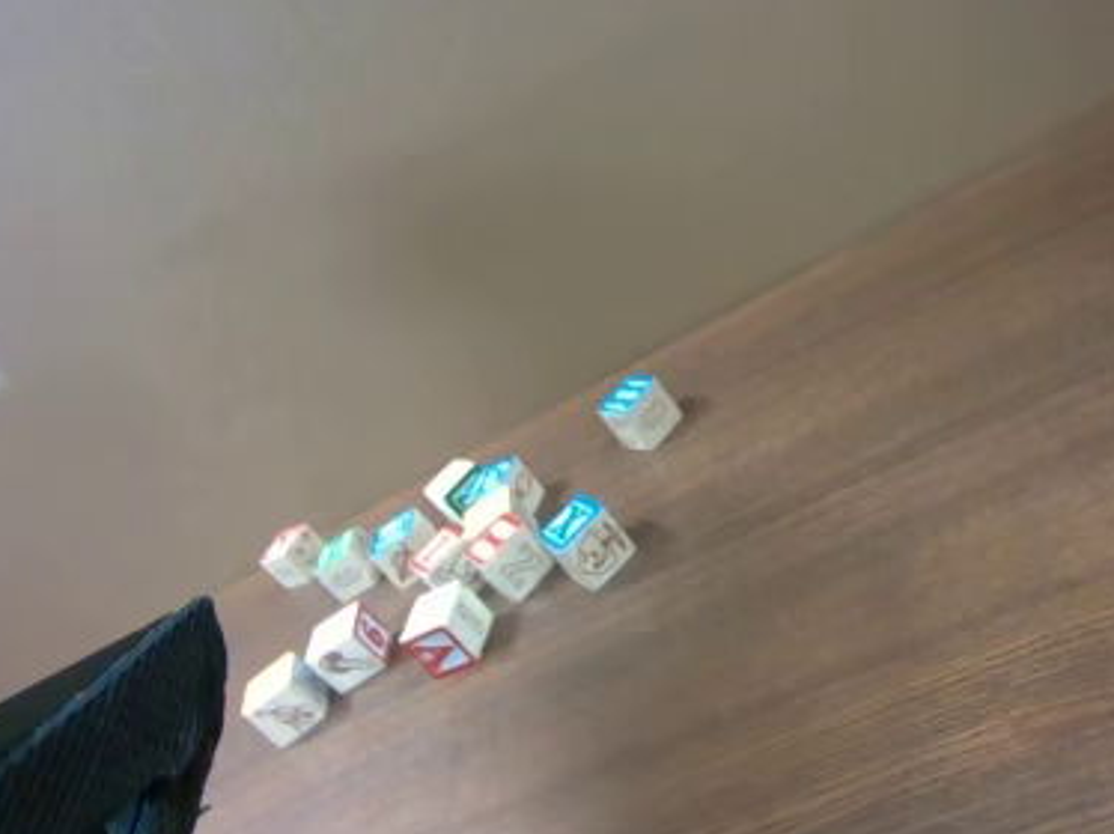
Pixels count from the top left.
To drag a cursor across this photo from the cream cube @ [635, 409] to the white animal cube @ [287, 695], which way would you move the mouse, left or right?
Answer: left
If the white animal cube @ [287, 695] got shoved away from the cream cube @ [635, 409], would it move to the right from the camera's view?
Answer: no
